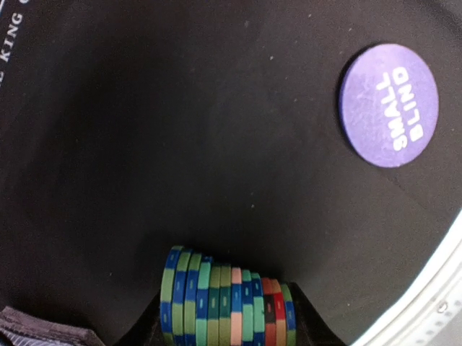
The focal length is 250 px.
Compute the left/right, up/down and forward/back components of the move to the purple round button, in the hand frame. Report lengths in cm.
right by 5.9, up by 8.0 and forward by 1.8
